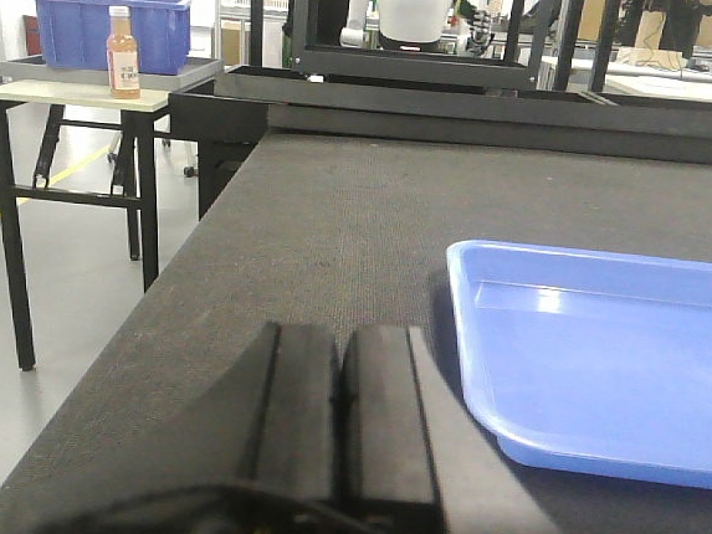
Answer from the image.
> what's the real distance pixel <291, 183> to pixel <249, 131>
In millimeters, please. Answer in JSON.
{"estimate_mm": 345}
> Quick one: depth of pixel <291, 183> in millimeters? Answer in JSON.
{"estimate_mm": 756}
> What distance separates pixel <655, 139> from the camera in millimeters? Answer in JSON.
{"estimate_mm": 997}
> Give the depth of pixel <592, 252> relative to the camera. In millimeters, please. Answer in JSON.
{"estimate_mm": 538}
